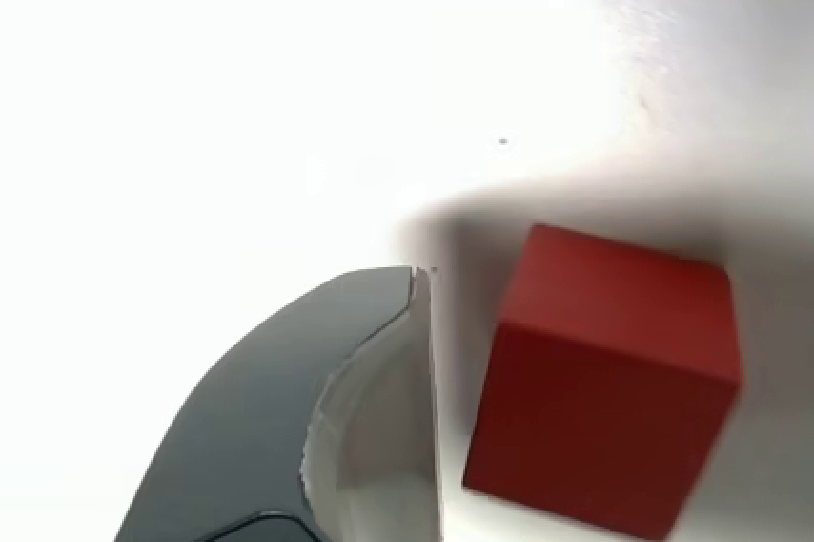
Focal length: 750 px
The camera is 14.3 cm above the table.
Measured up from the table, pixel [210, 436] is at 8.7 cm.
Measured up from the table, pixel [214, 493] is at 9.5 cm.
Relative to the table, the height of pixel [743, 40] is 0.0 cm.
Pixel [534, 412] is 4.5 cm above the table.
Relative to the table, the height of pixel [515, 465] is 4.7 cm.
